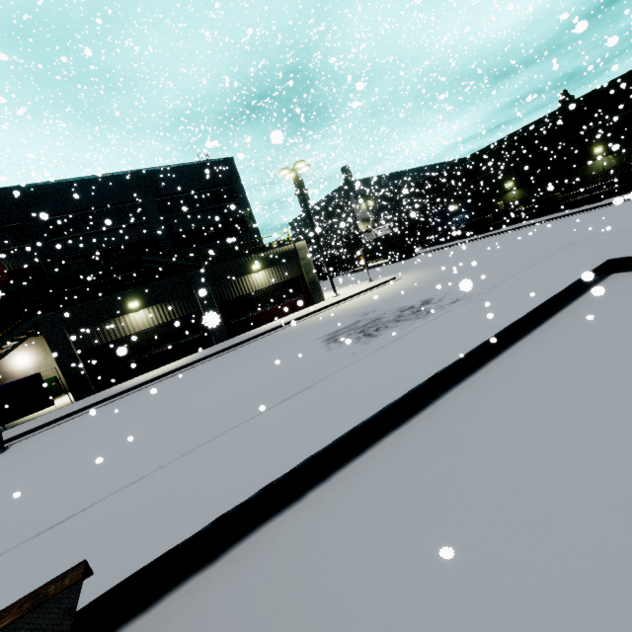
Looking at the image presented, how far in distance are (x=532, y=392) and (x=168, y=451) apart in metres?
7.54

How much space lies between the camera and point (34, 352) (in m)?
22.9

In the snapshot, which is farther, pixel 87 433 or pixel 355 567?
pixel 87 433

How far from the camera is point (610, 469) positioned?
343 centimetres

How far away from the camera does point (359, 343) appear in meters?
10.8

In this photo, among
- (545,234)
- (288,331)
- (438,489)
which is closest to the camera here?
(438,489)

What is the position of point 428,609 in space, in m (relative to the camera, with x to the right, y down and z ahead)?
(0.97, 2.53, 2.73)

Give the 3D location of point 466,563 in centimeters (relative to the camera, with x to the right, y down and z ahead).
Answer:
(142, 233, 298)

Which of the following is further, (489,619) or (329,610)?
(329,610)

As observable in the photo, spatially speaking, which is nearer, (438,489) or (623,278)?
(438,489)

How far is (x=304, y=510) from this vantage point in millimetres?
4371

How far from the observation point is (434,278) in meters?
18.8

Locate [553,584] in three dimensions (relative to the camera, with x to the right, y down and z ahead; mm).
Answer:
(1960, 2212, 2607)

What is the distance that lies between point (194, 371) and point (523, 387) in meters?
14.1

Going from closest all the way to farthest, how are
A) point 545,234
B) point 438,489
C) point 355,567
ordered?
point 355,567
point 438,489
point 545,234

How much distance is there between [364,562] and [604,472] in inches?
109

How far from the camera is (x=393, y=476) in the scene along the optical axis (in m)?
4.41

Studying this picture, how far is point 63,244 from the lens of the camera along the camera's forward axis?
2383 cm

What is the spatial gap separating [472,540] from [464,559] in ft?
0.76

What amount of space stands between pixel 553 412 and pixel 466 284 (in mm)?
2602

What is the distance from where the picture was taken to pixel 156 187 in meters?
26.9

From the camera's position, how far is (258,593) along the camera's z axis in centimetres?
340

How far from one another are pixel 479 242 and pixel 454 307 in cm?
2530
